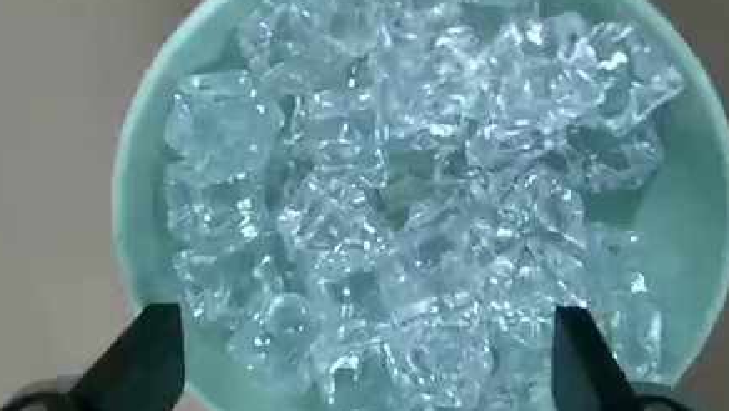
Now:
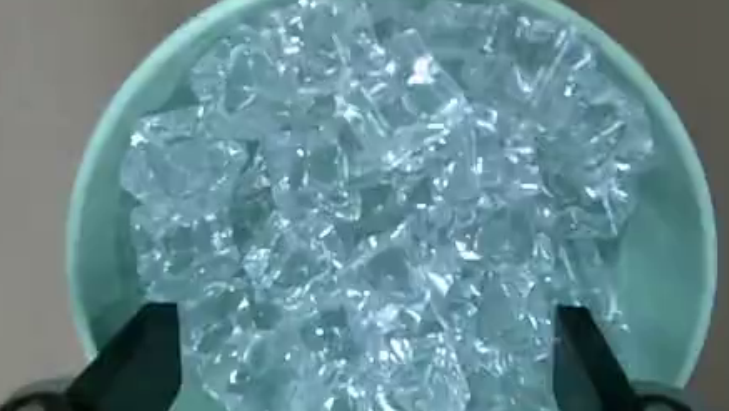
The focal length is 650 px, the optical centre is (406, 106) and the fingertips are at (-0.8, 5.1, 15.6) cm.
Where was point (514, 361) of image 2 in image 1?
[544, 324]
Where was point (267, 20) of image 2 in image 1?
out of view
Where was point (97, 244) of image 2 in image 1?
[144, 200]
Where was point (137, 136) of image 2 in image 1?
[181, 94]
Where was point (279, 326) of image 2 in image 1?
[309, 284]
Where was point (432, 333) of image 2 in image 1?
[460, 295]
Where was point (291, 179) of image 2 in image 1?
[326, 141]
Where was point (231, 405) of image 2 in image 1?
[252, 365]
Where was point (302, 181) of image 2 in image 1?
[338, 141]
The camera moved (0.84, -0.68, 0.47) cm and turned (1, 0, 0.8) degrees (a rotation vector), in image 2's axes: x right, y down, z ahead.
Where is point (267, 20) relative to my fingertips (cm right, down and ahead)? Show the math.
Match in image 1: out of view, so can't triangulate
Estimated depth ≈ 14.0 cm
Right of the camera = (x - centre x) × depth / focal length = (267 - 406) × 14.0 / 650 = -3.0 cm
Down from the camera = (y - centre y) × depth / focal length = (20 - 106) × 14.0 / 650 = -1.9 cm
From the fingertips = (right, down, depth) - fingertips = (-3.0, -1.9, 14.0) - (-0.8, 5.1, 15.6) = (-2.2, -7.0, -1.6) cm
Between the fingers? no
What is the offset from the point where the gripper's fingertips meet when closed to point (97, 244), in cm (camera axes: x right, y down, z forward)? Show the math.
Match in image 1: (144, 200)
Lens distortion: small
Without the rotation = (144, 200) rotated by (-1, 0, -0.8) degrees = (145, 215)
Shift in x = 145 - 97 = 48 px
Pixels from centre = 145 - 406 = -261 px
Depth = (focal length × move right - pixels from centre × move ahead) / shift = (650 × 0.84 - (-261) × 0.47) / 48 = (546 - (-122.67)) / 48 = 668.67 / 48 = 13.9 cm
Right of the camera = (x - centre x) × depth / focal length = (97 - 406) × 13.9 / 650 = -6.6 cm
Down from the camera = (y - centre y) × depth / focal length = (244 - 106) × 13.9 / 650 = 3.0 cm
From the fingertips = (right, down, depth) - fingertips = (-6.6, 3.0, 13.9) - (-0.8, 5.1, 15.6) = (-5.8, -2.1, -1.7) cm
Between the fingers? no
